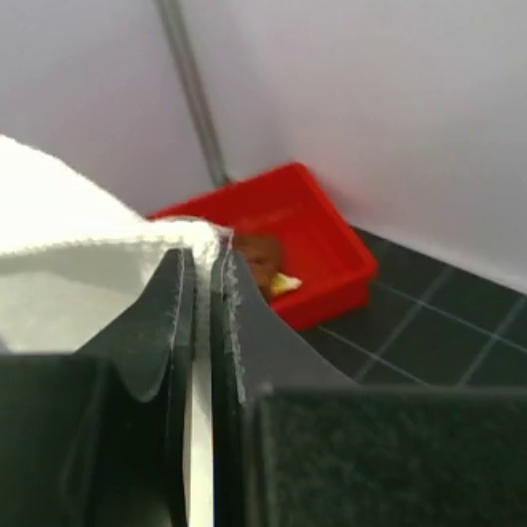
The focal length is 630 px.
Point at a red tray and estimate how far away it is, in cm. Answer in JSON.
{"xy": [282, 202], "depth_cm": 106.1}
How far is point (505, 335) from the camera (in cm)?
80.5
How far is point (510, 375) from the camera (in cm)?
75.7
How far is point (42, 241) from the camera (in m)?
0.174
